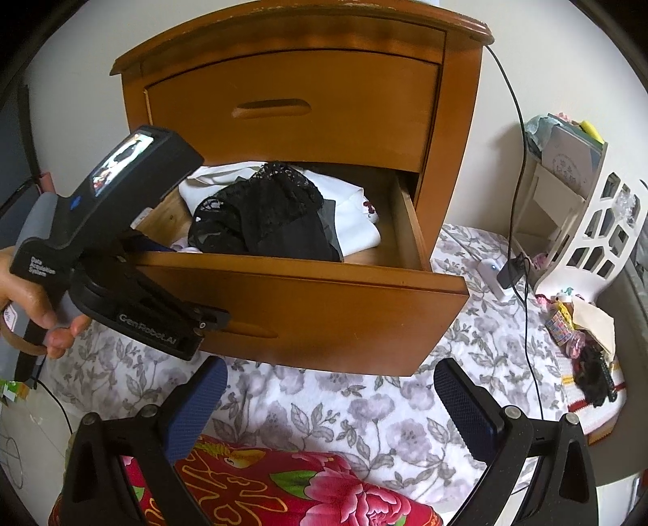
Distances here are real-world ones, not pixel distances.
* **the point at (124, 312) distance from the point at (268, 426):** 12 in
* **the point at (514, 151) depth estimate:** 19 in
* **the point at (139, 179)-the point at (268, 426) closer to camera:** the point at (139, 179)
